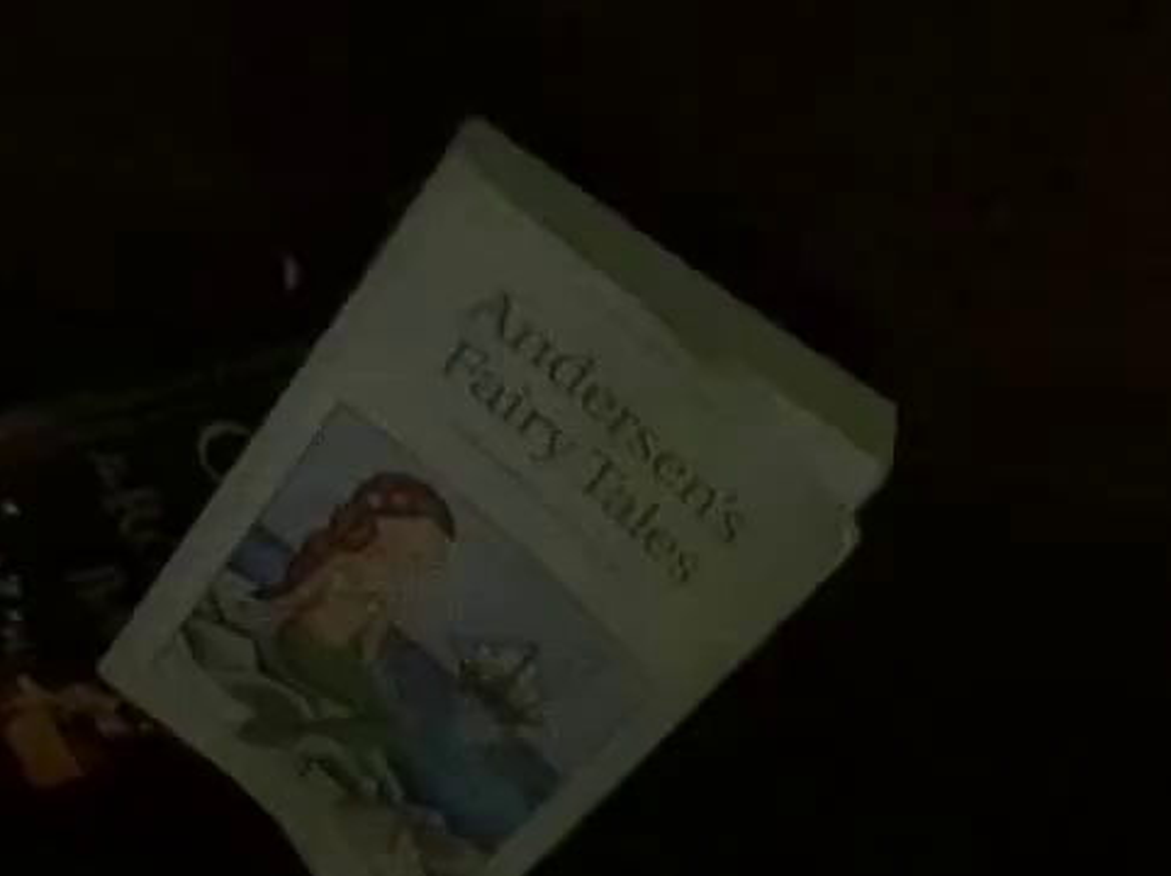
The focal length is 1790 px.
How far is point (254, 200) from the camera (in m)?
0.479
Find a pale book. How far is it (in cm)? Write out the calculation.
Pixel: (478, 558)
Edge pixels: (258, 428), (683, 721)
Apparent size = √((683 - 258)² + (721 - 428)²) = 516 px
Actual size ≈ 13.1 cm
Depth = focal length × actual size / apparent size = 1790 × 13.1 / 516 = 45.4 cm
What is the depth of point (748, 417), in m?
0.422
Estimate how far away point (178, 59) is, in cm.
46.1
